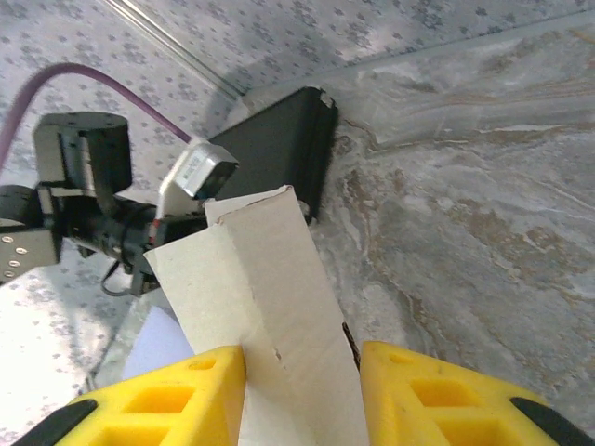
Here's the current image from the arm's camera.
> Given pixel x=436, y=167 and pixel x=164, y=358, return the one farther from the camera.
pixel x=164, y=358
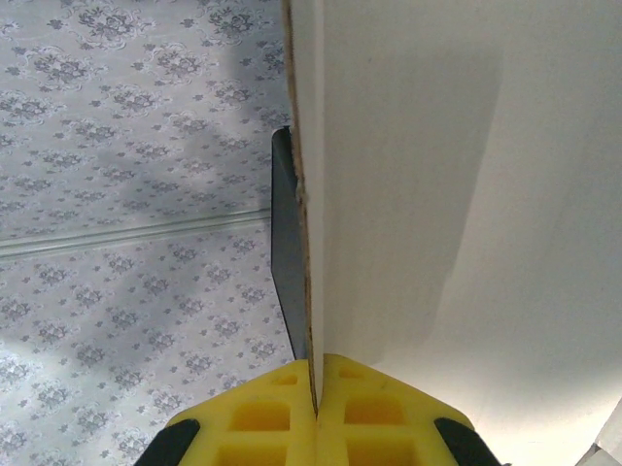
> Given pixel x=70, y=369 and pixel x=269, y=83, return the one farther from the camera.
pixel x=70, y=369
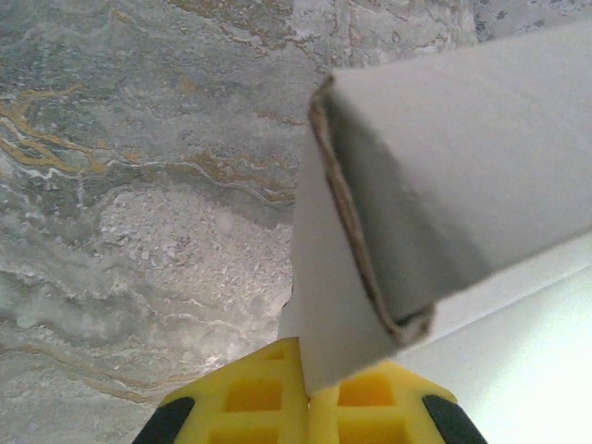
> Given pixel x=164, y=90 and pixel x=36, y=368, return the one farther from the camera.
pixel x=164, y=90
